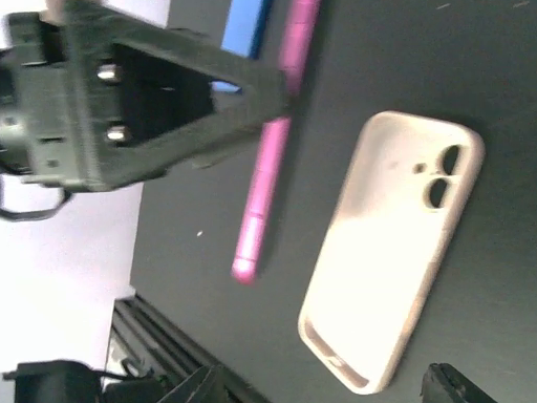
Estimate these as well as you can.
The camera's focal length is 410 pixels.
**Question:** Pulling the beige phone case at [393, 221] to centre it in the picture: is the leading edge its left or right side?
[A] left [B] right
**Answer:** A

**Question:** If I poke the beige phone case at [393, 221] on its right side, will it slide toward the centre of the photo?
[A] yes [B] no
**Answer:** A

